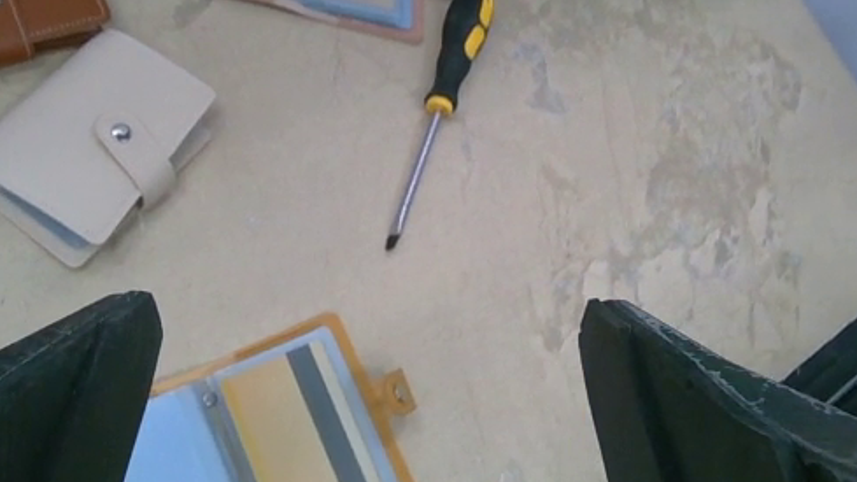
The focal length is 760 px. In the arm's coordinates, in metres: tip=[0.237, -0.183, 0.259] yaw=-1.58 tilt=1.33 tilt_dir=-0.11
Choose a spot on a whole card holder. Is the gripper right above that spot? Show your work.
Whole card holder: pixel (269, 467)
Where the gripper would land: (188, 457)
Error right in the picture: about 0.037 m
Error up in the picture: about -0.003 m
Picture right, in the arm's axes = (cos(yaw), sin(yaw)) = (cos(-1.58), sin(-1.58)) = (-0.009, -1.000)
Picture up, in the arm's axes = (-sin(yaw), cos(yaw)) = (1.000, -0.009)
Move = error right * picture right + error up * picture up = 0.037 * (-0.009, -1.000) + (-0.003) * (1.000, -0.009) = (-0.003, -0.037) m
New position = tip + move = (0.237, -0.183) + (-0.003, -0.037) = (0.234, -0.220) m
Length of the move = sqrt((-0.003)^2 + (-0.037)^2) = 0.037 m
Lined up (within 0.02 m)? 0.037 >= 0.02, so no
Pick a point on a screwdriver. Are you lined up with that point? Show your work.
Screwdriver: pixel (470, 11)
Where the gripper would land: (188, 457)
Error right in the picture: about 0.139 m
Error up in the picture: about 0.281 m
Picture right, in the arm's axes = (cos(yaw), sin(yaw)) = (cos(-1.58), sin(-1.58)) = (-0.009, -1.000)
Picture up, in the arm's axes = (-sin(yaw), cos(yaw)) = (1.000, -0.009)
Move = error right * picture right + error up * picture up = 0.139 * (-0.009, -1.000) + 0.281 * (1.000, -0.009) = (0.280, -0.142) m
New position = tip + move = (0.237, -0.183) + (0.280, -0.142) = (0.517, -0.325) m
Length of the move = sqrt(0.280^2 + (-0.142)^2) = 0.314 m
Lined up (within 0.02 m)? 0.314 >= 0.02, so no
